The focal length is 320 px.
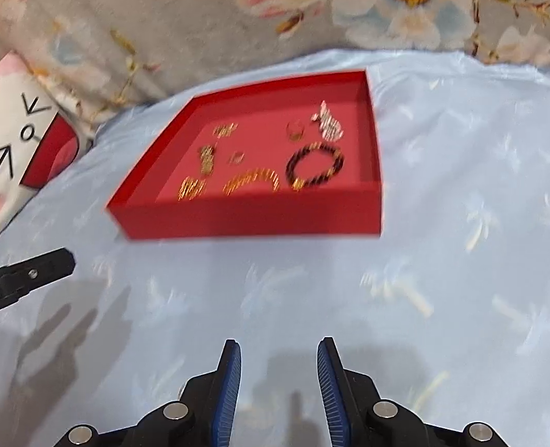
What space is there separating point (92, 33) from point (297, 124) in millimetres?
434

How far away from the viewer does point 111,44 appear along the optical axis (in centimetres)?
46.9

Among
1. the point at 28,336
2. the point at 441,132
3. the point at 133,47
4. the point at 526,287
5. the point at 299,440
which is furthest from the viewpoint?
the point at 133,47

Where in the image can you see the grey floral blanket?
(173,1)

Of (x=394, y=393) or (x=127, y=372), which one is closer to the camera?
(x=394, y=393)

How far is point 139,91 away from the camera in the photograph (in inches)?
22.16

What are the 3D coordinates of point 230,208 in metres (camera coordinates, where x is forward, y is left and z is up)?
(0.243, 0.034, 0.011)

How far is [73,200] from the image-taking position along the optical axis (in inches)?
16.41

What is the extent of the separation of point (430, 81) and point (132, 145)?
446 mm

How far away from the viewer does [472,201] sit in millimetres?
233

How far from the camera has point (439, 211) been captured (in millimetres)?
237

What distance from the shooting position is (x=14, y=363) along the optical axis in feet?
0.71

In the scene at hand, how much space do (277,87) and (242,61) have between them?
6.31 inches

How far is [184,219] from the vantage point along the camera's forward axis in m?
0.26

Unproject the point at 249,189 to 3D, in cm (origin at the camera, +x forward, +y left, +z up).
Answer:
(31.3, 2.4, 3.3)

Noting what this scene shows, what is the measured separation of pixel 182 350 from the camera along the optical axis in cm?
19.9

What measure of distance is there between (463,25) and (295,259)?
1.526 ft

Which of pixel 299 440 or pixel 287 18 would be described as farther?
pixel 287 18
